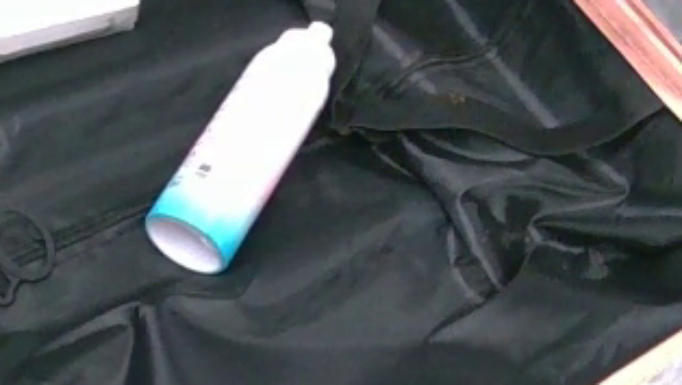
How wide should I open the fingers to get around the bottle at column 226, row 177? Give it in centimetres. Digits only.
4.3

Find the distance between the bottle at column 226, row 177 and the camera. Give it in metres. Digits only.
0.444

